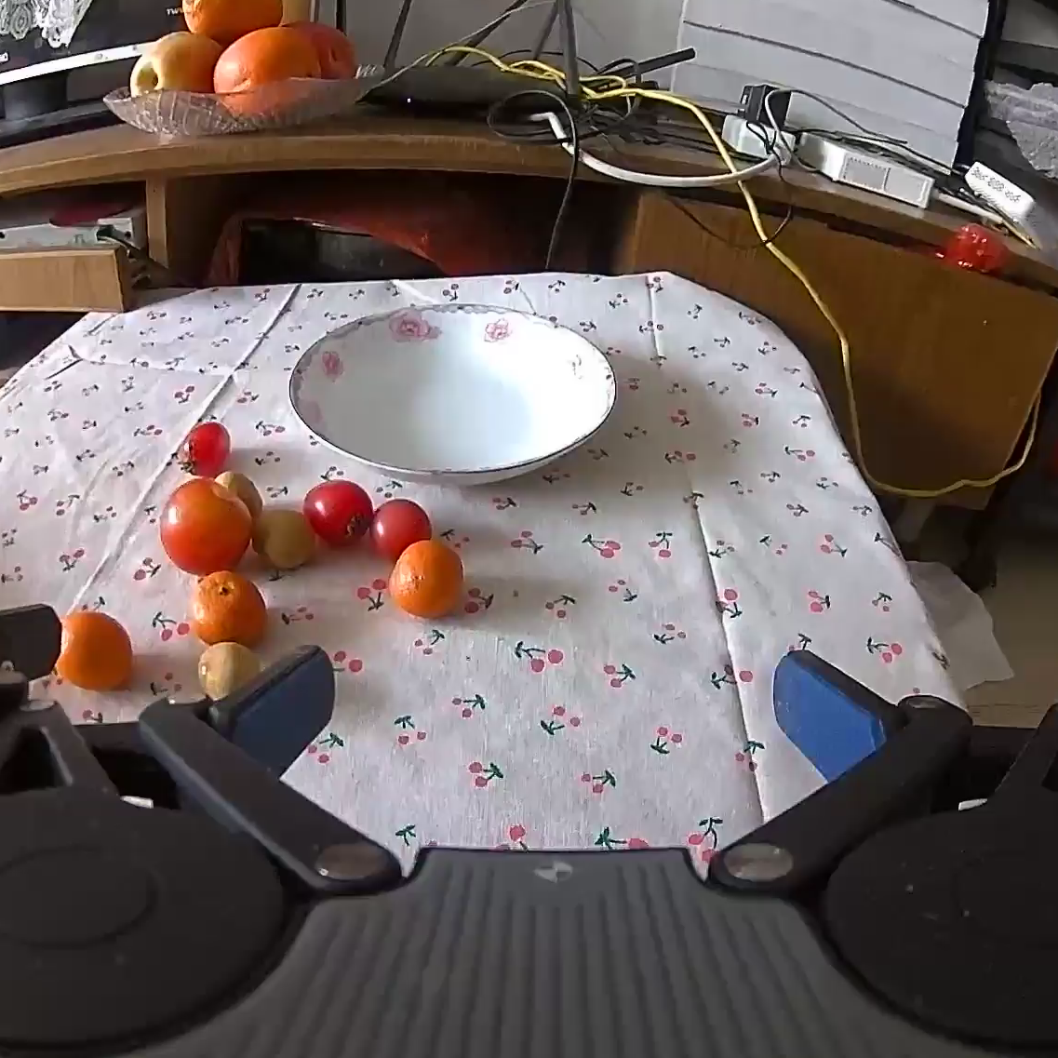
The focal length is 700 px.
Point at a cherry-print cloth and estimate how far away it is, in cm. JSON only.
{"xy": [592, 703], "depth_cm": 26.1}
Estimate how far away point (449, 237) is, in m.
0.56
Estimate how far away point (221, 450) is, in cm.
33.9
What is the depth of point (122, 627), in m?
0.24
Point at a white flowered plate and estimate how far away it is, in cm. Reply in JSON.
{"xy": [462, 392], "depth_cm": 41.7}
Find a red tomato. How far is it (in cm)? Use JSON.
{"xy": [400, 522], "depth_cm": 30.2}
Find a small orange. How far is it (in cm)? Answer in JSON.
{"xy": [426, 585], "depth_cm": 27.1}
